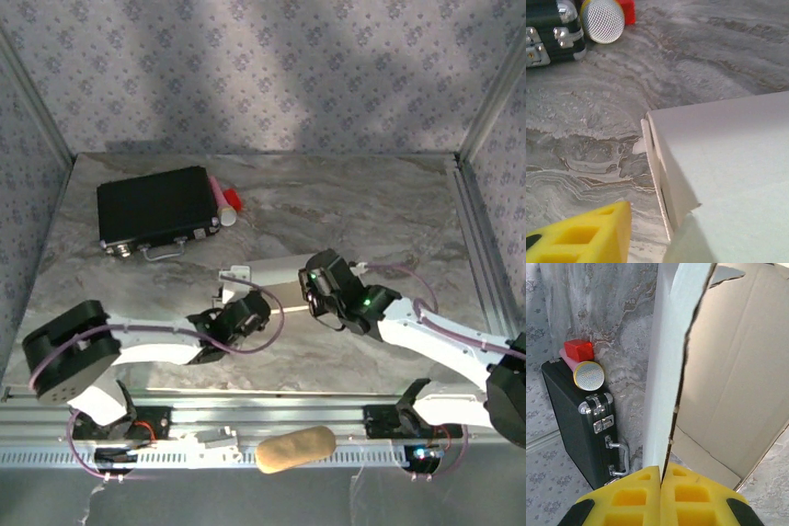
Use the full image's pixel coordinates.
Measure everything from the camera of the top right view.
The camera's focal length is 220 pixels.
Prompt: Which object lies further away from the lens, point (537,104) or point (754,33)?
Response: Point (754,33).

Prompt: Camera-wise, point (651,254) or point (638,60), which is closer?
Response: Point (651,254).

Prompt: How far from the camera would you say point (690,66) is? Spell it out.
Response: Twenty-six centimetres.

